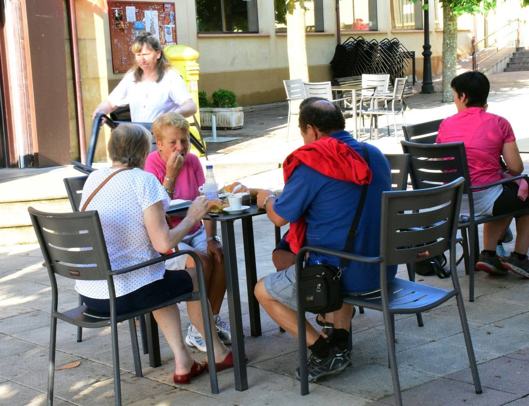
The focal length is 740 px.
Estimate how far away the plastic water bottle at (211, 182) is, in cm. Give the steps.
Opposite edges: (206, 165), (212, 199)
Actual span ≈ 18.9 cm
Span in pixels = √((212 − 206)² + (199 − 165)²) = 35 px
Distance = focal length × actual span / span in pixels = 740 × 18.9 / 35 = 399.6 cm
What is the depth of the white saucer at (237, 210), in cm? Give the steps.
Opposite edges: (223, 210), (249, 208)
Actual span ≈ 13.4 cm
Span in pixels = √((249 − 223)² + (210 − 208)²) = 26 px
Distance = focal length × actual span / span in pixels = 740 × 13.4 / 26 = 381.4 cm
